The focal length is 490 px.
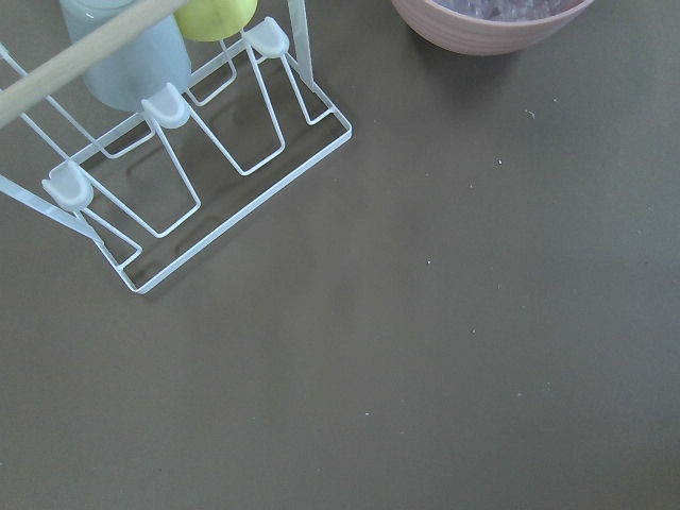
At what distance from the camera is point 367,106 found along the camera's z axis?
0.44 meters

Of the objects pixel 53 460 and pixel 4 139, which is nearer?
pixel 53 460

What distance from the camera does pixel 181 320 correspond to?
402 mm

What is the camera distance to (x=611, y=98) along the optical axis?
0.44 metres

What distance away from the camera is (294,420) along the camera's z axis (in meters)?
0.39

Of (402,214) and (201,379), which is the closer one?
(201,379)

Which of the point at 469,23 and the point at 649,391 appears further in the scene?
the point at 649,391

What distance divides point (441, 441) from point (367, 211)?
19.4 cm

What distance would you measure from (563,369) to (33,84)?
405 millimetres

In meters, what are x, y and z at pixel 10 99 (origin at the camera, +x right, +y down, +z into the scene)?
(-0.166, -0.080, 0.247)

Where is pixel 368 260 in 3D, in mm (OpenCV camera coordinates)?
(23, 2, 412)

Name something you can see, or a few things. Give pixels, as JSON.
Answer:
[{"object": "wire rack", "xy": [190, 182]}]

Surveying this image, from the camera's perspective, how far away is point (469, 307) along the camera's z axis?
0.41m

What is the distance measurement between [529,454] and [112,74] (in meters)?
0.40

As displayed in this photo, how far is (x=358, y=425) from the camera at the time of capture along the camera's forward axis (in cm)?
38.6

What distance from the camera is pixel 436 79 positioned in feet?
1.47

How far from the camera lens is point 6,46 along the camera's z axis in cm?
45.2

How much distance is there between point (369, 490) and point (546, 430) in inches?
5.73
